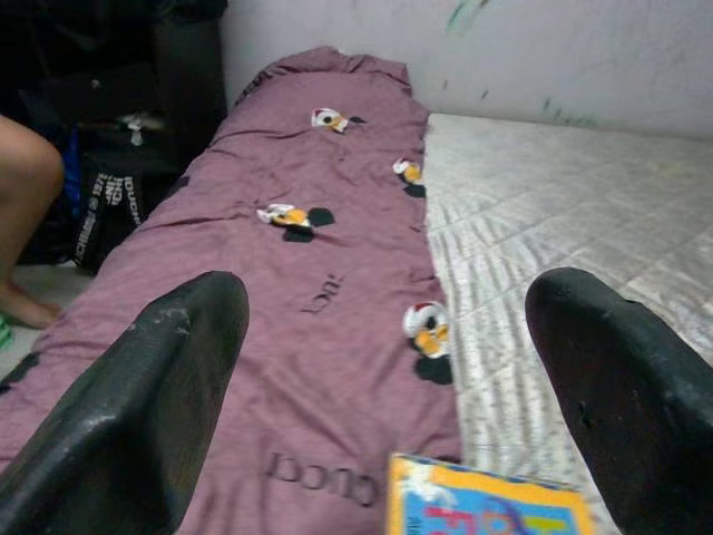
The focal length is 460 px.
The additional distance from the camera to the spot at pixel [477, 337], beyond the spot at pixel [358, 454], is 8 inches.
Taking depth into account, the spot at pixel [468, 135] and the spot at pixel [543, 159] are 8 inches apart.
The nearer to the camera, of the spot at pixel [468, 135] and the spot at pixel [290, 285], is the spot at pixel [290, 285].
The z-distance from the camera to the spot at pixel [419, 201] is 34 inches.
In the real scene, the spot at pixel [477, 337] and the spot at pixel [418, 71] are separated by 37 inches, point to point.
